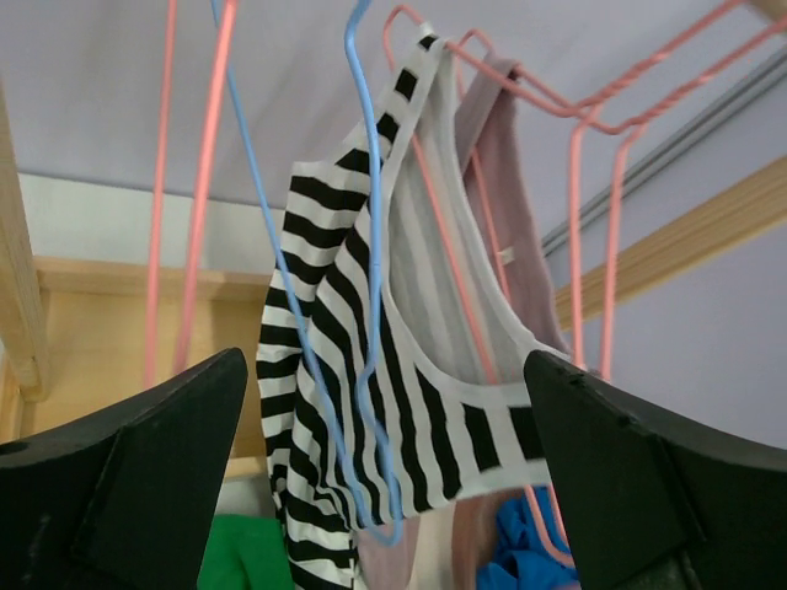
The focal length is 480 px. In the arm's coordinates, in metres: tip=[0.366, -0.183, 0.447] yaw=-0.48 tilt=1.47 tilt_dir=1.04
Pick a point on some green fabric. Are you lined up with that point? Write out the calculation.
Green fabric: at (244, 558)
Spot straight below the gripper: (180, 529)
Error right in the picture ≈ 0.064 m
Error up in the picture ≈ -0.021 m
Picture right, in the arm's axes = (cos(yaw), sin(yaw)) = (cos(-0.48), sin(-0.48)) = (0.887, -0.462)
Picture up, in the arm's axes = (-sin(yaw), cos(yaw)) = (0.462, 0.887)
Move = error right × picture right + error up × picture up = 0.064 × (0.887, -0.462) + (-0.021) × (0.462, 0.887) = (0.047, -0.048) m
Goal = tip + move = (0.366, -0.183) + (0.047, -0.048) = (0.413, -0.231) m
Length of the move = √(0.047² + (-0.048)²) = 0.067 m
Lined up (within 0.02 m)? 0.067 ≥ 0.02, so no
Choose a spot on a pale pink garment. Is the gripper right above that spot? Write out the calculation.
Pale pink garment: at (485, 119)
Spot straight below the gripper: (180, 529)
Error right in the picture ≈ 0.103 m
Error up in the picture ≈ 0.249 m
Picture right, in the arm's axes = (cos(yaw), sin(yaw)) = (cos(-0.48), sin(-0.48)) = (0.887, -0.462)
Picture up, in the arm's axes = (-sin(yaw), cos(yaw)) = (0.462, 0.887)
Move = error right × picture right + error up × picture up = 0.103 × (0.887, -0.462) + 0.249 × (0.462, 0.887) = (0.206, 0.173) m
Goal = tip + move = (0.366, -0.183) + (0.206, 0.173) = (0.572, -0.010) m
Length of the move = √(0.206² + 0.173²) = 0.269 m
Lined up (within 0.02 m)? 0.269 ≥ 0.02, so no
